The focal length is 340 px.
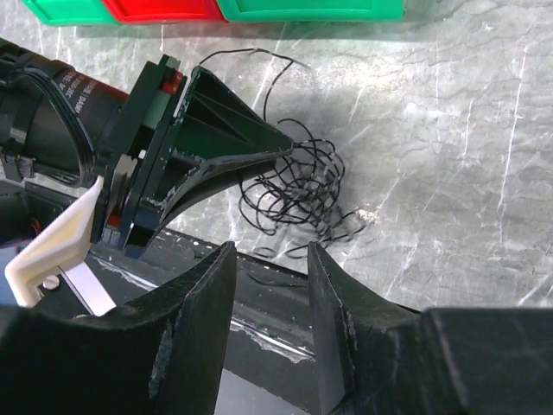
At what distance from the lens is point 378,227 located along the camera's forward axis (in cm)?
23.5

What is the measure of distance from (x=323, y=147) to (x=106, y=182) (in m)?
0.148

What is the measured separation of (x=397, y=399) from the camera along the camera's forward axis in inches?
1.64

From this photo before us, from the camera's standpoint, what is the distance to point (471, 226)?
0.678 feet

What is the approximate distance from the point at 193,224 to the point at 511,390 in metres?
0.312

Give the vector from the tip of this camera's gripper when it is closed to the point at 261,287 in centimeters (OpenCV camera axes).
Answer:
(-1.4, 5.1, 14.3)

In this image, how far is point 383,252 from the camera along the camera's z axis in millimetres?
236

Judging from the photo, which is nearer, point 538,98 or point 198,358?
point 198,358

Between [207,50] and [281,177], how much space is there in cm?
12.7

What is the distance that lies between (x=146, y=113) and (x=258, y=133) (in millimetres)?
74

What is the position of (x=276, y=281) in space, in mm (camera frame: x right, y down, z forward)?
(-6, 63, 284)

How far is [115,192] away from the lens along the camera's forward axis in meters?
0.155

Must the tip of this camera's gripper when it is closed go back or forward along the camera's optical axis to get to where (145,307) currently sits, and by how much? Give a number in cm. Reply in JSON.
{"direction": "back", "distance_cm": 7.3}

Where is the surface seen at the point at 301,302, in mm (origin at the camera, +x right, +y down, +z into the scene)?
(14, 78, 274)

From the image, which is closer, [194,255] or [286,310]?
[286,310]

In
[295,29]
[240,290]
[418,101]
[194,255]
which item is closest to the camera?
[418,101]

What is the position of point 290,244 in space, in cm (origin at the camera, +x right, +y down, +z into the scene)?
(0.6, 3.1, 27.3)

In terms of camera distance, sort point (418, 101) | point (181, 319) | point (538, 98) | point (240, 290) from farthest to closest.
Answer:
point (240, 290), point (418, 101), point (538, 98), point (181, 319)

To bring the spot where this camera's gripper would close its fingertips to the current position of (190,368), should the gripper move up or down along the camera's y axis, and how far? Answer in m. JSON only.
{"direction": "down", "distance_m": 0.019}

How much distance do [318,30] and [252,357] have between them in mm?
273

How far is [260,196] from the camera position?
0.281m

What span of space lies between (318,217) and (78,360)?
22.2cm

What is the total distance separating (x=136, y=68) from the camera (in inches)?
13.07

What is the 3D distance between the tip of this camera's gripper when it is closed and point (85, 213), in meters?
0.084

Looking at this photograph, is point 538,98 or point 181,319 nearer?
point 181,319

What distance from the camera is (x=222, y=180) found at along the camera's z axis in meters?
0.221

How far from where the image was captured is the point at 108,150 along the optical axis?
14.5 centimetres
